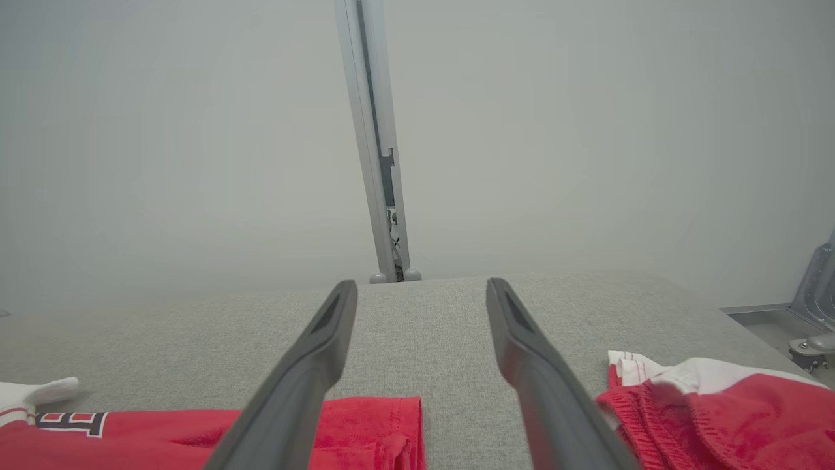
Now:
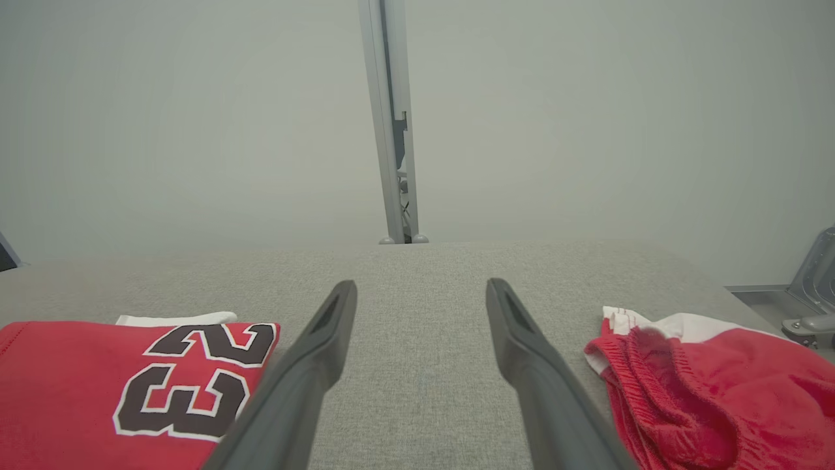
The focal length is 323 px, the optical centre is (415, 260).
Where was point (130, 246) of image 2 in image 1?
[112, 291]
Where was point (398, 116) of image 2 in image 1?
[384, 151]
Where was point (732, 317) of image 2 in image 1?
[745, 353]
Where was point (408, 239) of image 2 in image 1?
[400, 272]
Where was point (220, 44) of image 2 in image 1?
[204, 87]
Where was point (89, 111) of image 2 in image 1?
[71, 156]
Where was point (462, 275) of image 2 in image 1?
[454, 317]
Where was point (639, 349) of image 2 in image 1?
[653, 405]
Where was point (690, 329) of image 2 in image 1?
[707, 378]
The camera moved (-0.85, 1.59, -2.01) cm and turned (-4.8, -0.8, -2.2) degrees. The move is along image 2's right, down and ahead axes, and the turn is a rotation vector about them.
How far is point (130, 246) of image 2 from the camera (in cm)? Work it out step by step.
In image 1: (112, 291)
Lens distortion: small
Corrected for the turn = (112, 291) rotated by (4.8, 0.8, 2.2) degrees = (121, 252)
Shift in x = 121 − 130 = -9 px, too small to triangulate
Estimated depth ≈ 76.3 cm
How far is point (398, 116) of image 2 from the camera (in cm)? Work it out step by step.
In image 1: (384, 151)
Lens distortion: small
Corrected for the turn = (384, 151) rotated by (4.8, 0.8, 2.2) degrees = (392, 119)
Shift in x = 392 − 398 = -6 px, too small to triangulate
Estimated depth ≈ 62.7 cm
